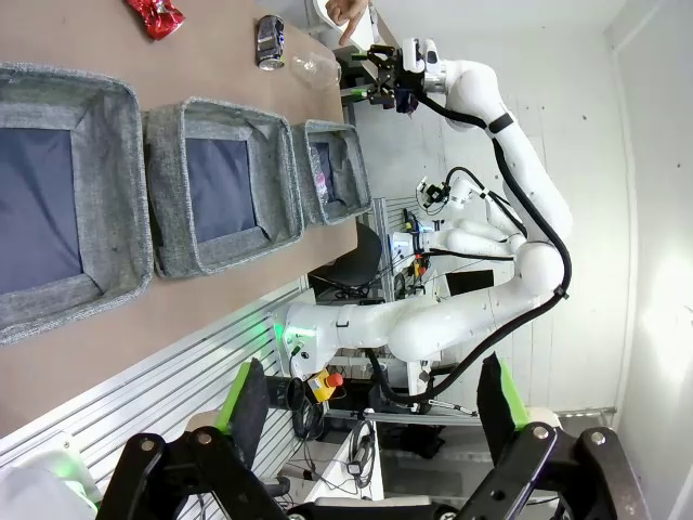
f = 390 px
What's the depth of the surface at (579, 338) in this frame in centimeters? Around 332 cm.
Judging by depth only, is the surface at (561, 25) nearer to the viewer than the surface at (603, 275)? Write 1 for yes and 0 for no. 1
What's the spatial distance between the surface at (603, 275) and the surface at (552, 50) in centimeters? Around 209 cm.
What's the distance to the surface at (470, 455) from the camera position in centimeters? Around 332 cm.
